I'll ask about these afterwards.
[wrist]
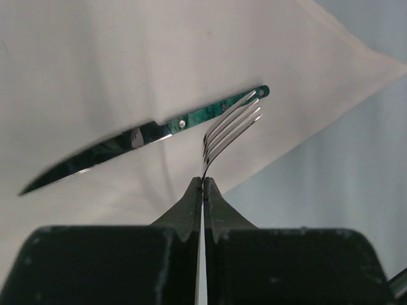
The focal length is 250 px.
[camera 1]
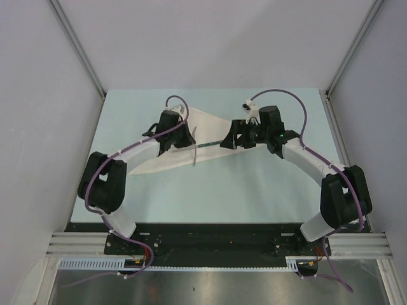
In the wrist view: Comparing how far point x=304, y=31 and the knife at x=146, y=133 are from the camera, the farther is point x=304, y=31.
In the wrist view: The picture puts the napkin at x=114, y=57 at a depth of 189 millimeters.
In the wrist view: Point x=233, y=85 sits 243 millimeters from the camera.
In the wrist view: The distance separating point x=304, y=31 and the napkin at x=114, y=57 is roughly 214 millimeters.
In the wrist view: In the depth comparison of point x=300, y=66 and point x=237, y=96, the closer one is point x=237, y=96.
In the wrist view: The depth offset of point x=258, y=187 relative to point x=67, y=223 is 90 millimeters.
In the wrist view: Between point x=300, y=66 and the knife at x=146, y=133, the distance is 193 millimeters.
